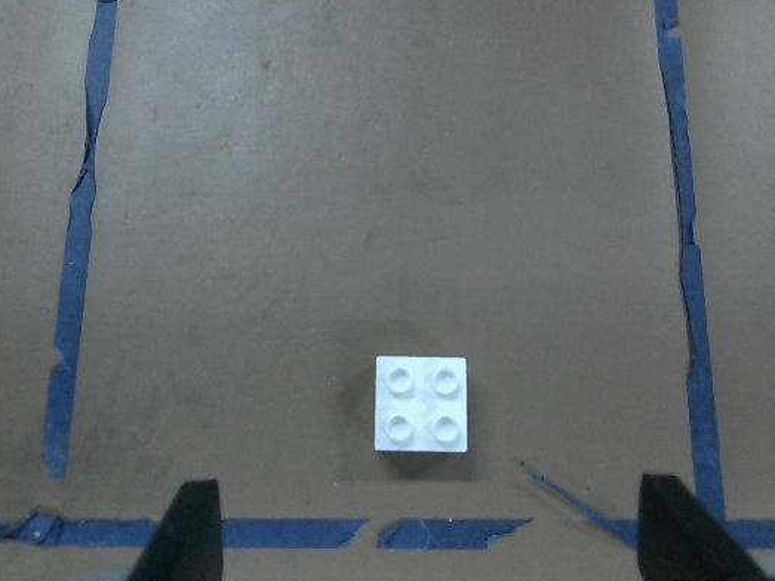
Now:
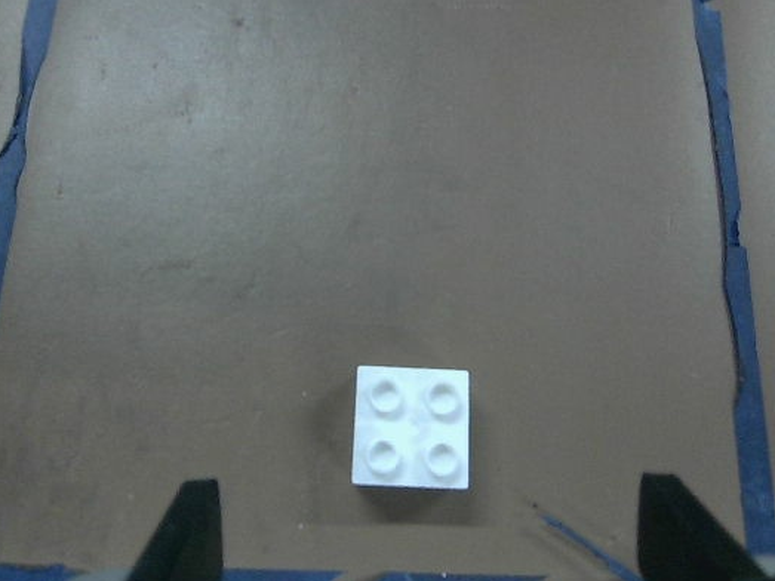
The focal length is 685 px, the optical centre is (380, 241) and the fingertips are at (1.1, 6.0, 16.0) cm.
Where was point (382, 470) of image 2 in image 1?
[398, 439]
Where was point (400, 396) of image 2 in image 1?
[411, 380]
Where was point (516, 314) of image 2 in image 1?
[505, 308]
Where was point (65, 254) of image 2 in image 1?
[134, 269]
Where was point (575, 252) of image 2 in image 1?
[554, 254]
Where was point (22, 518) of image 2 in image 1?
[115, 483]
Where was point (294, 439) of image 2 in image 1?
[327, 415]
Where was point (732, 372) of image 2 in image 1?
[686, 351]
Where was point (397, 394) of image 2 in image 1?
[409, 379]
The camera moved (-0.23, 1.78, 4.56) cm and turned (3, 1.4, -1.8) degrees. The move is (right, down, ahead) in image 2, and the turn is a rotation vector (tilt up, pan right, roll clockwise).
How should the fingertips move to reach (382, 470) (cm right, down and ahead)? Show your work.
Match in image 1: (398, 439)
Lens distortion: small
Without the rotation = (398, 439) rotated by (-3, -1.4, 1.8) degrees = (375, 479)
Shift in y = 479 − 470 = 9 px, too small to triangulate
Depth ≈ 18.3 cm
Right of the camera = (x − centre x) × depth ÷ focal length = (382 − 380) × 18.3 ÷ 685 = 0.1 cm
Down from the camera = (y − centre y) × depth ÷ focal length = (470 − 241) × 18.3 ÷ 685 = 6.1 cm
Offset = (right, down, depth) − fingertips = (0.1, 6.1, 18.3) − (1.1, 6.0, 16.0) = (-1.0, 0.1, 2.3) cm
Is that point where the fingertips would close? no
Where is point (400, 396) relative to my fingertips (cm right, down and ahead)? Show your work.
Match in image 1: (411, 380)
Lens distortion: small
Without the rotation = (411, 380) rotated by (-3, -1.4, 1.8) degrees = (390, 418)
Shift in y = 418 − 396 = 22 px
Pixels from centre = 418 − 241 = 177 px
Depth = (focal length × move down − pixels from centre × move ahead) ÷ shift = (685 × 1.78 − 177 × 4.56) ÷ 22 = (1219.3 − 807.12) ÷ 22 = 412.18 ÷ 22 = 18.7 cm
Right of the camera = (x − centre x) × depth ÷ focal length = (400 − 380) × 18.7 ÷ 685 = 0.5 cm
Down from the camera = (y − centre y) × depth ÷ focal length = (396 − 241) × 18.7 ÷ 685 = 4.2 cm
Offset = (right, down, depth) − fingertips = (0.5, 4.2, 18.7) − (1.1, 6.0, 16.0) = (-0.6, -1.8, 2.7) cm
Is that point where the fingertips would close? no
